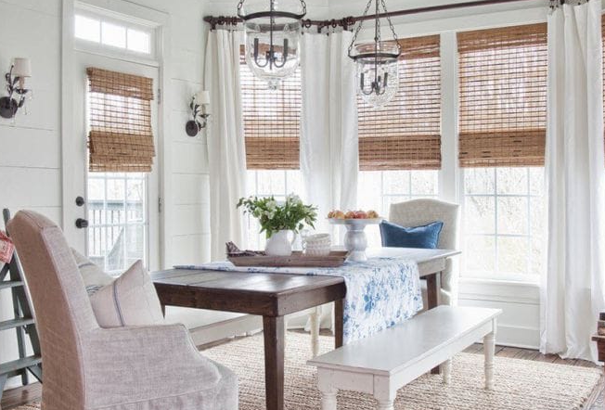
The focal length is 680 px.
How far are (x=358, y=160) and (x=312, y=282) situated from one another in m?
2.82

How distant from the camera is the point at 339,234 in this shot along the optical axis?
564 cm

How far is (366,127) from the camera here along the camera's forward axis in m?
5.60

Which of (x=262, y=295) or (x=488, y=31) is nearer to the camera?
(x=262, y=295)

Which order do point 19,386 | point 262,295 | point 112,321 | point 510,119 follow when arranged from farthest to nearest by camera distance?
point 510,119 → point 19,386 → point 262,295 → point 112,321

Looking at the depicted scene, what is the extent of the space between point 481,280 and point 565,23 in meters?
1.97

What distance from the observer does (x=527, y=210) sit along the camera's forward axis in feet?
16.8

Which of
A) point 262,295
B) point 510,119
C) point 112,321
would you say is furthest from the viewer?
point 510,119

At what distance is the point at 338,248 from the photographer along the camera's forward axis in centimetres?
421

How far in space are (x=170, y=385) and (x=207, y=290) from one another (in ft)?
1.97

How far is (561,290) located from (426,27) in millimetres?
2262

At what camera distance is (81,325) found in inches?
85.3

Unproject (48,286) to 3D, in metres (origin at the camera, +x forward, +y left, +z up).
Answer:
(2.21, 0.83, -0.27)

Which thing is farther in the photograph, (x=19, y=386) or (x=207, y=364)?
(x=19, y=386)

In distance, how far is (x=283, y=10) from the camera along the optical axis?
2.99 metres

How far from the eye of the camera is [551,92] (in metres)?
4.82

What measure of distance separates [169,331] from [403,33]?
389 centimetres

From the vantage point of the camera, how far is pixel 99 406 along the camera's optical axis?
2.18 metres

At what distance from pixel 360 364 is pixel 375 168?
3.06 meters

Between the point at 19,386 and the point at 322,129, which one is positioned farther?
the point at 322,129

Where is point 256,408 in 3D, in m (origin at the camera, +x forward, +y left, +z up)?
(3.61, 0.25, -1.09)

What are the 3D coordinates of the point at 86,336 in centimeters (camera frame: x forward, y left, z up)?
(217, 69, -42)

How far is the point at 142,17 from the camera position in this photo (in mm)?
4900
